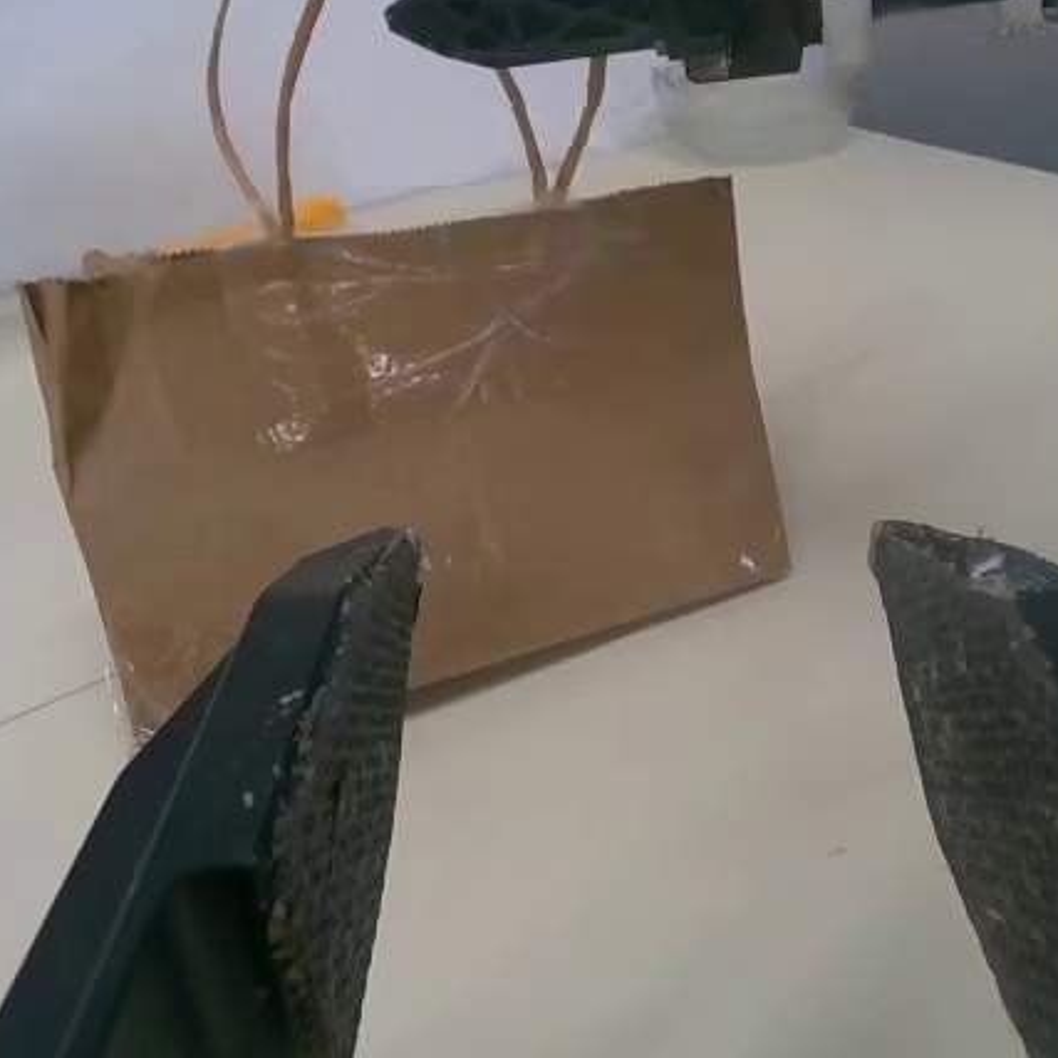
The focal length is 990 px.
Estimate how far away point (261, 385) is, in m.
0.256
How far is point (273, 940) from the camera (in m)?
0.060
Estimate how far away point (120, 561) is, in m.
0.254
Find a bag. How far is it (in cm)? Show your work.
Location: (449, 437)
Edge pixels: (67, 512), (755, 394)
Size in pixels = sqrt((755 - 67)^2 + (512 - 394)^2) = 698 px
Actual size ≈ 19.4 cm
Depth = focal length * actual size / size in pixels = 990 * 19.4 / 698 = 27.5 cm
